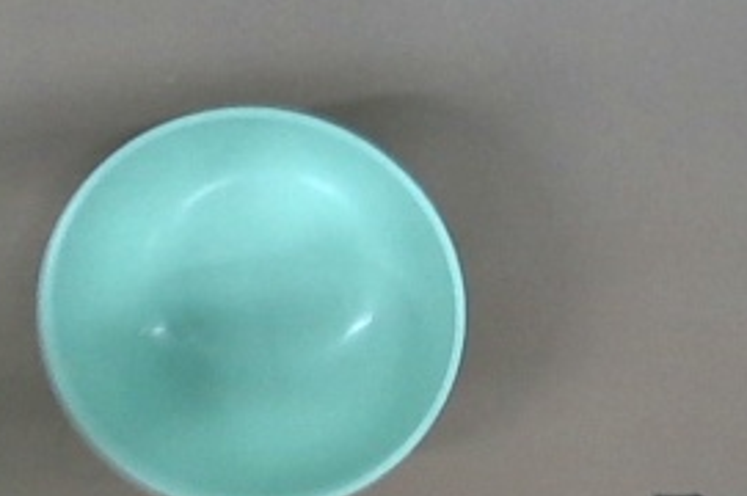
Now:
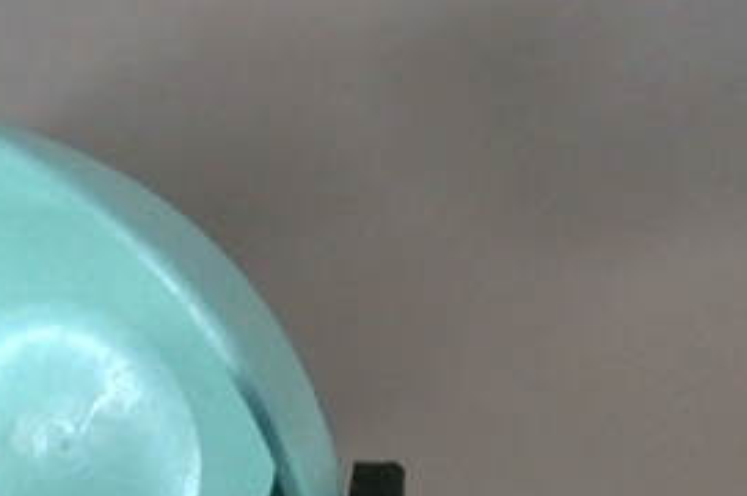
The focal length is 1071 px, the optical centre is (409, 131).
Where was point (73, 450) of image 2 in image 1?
out of view
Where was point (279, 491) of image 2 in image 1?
on the gripper
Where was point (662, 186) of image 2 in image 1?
out of view
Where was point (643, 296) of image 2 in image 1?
out of view
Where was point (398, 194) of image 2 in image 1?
out of view
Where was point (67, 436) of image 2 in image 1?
out of view
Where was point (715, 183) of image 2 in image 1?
out of view
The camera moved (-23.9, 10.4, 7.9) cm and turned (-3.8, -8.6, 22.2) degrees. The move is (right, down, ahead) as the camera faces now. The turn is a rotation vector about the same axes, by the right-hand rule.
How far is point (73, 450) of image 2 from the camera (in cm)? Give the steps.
Match in image 1: out of view, so can't triangulate
Depth ≈ 19.9 cm
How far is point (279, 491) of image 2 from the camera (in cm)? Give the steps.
Match in image 1: it moves with the camera, so can't triangulate
Depth ≈ 14.1 cm
